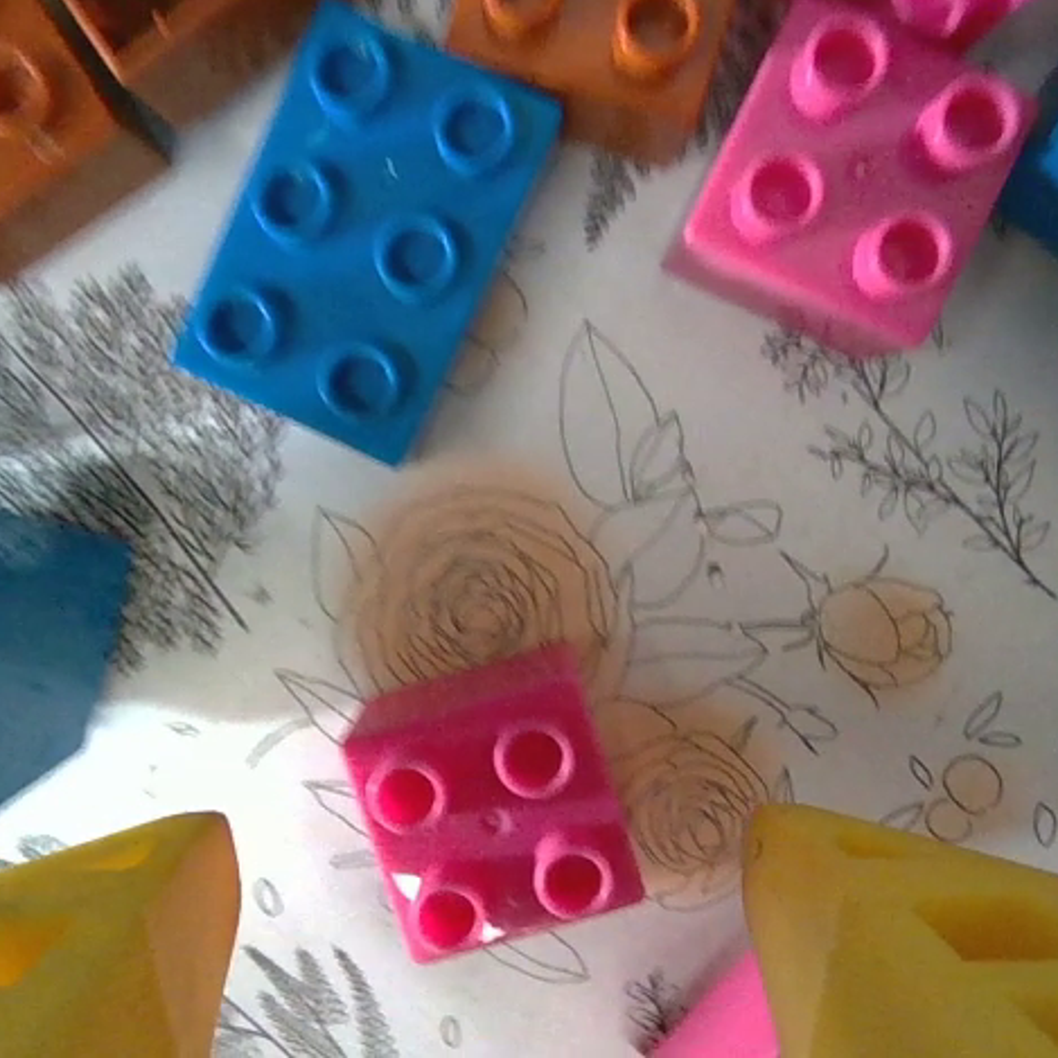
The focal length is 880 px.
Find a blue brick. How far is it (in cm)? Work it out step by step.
Location: (395, 172)
Opposite edges: (283, 413), (446, 54)
Size in the image = sqrt((446 - 283)**2 + (413 - 54)**2) = 394 px
True size ~ 4.7 cm
Distance = focal length * true size / size in the image = 880 * 4.7 / 394 = 10.5 cm
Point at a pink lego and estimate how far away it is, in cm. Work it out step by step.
Location: (477, 765)
Opposite edges: (453, 677), (526, 933)
Size in the image = sqrt((526 - 453)**2 + (933 - 677)**2) = 266 px
True size ~ 3.3 cm
Distance = focal length * true size / size in the image = 880 * 3.3 / 266 = 10.9 cm
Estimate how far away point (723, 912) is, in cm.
12.9
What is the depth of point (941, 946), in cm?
6.3
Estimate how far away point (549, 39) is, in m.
0.102
